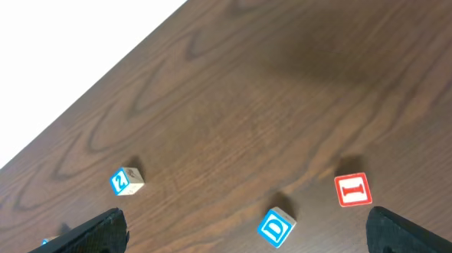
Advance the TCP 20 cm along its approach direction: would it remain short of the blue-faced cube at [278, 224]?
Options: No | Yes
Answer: No
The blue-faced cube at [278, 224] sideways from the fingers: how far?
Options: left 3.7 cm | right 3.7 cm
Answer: right 3.7 cm
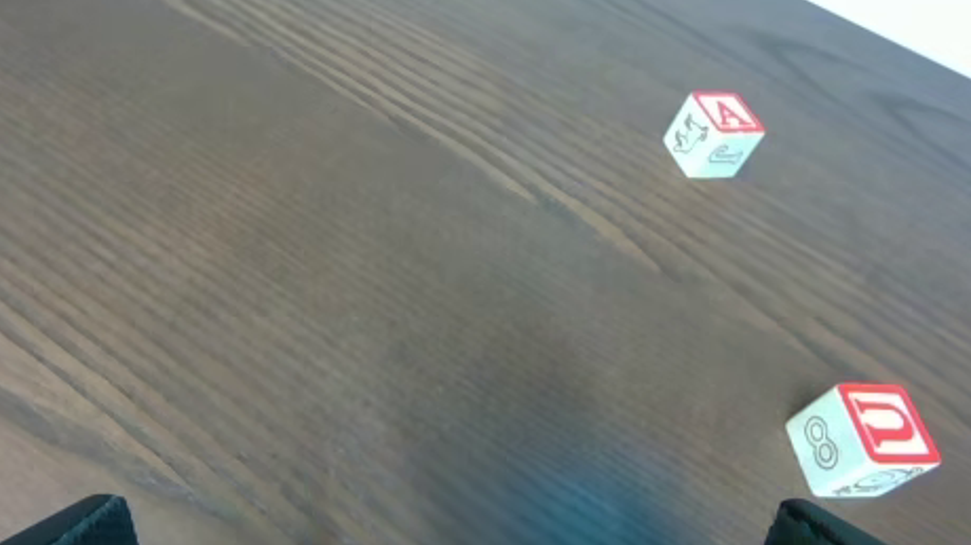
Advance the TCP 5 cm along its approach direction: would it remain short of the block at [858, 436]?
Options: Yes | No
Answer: Yes
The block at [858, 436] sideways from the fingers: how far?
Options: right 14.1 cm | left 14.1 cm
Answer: right 14.1 cm
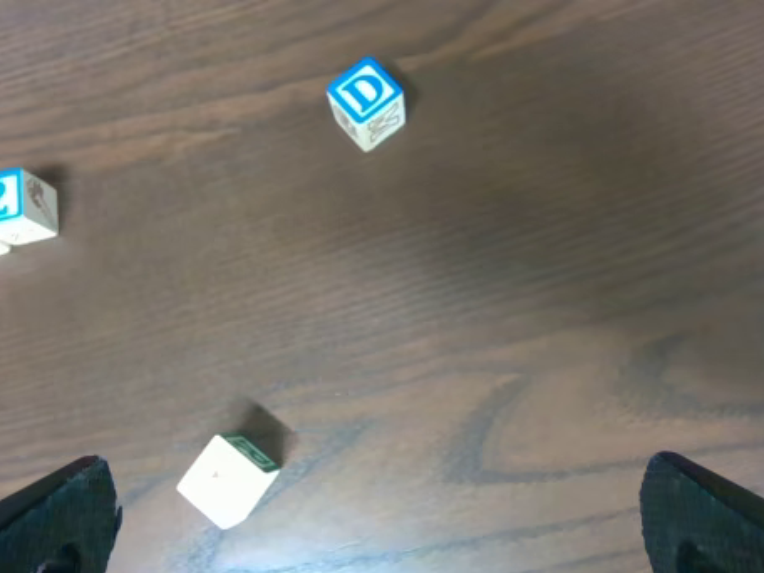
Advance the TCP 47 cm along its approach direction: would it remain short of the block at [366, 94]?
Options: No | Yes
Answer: No
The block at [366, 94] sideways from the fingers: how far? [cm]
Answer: Left 0.4 cm
